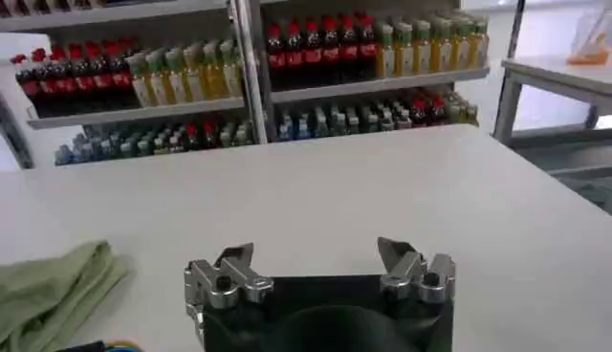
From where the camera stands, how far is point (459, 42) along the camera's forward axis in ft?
4.016

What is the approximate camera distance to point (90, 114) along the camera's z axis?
1246mm

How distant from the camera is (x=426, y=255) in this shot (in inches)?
12.73

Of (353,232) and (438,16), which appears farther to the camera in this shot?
(438,16)

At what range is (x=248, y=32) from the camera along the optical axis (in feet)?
3.550

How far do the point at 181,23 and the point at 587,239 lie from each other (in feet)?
5.182

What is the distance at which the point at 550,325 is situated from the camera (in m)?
0.246

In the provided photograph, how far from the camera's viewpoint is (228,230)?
0.395 metres

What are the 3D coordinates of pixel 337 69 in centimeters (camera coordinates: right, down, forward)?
(11.0, -45.5, 127.8)

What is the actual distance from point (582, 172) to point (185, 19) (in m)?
1.869

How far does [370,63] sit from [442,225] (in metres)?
1.058

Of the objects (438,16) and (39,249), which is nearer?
(39,249)

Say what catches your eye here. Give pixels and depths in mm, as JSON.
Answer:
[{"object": "shirt", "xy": [53, 288], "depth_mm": 312}]

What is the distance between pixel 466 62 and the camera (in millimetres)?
1264

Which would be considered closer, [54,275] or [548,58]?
[54,275]

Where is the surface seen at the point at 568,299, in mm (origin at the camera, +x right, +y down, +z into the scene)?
(218, 99, 264)

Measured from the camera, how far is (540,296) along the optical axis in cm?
26.9

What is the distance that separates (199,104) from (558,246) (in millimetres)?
1230
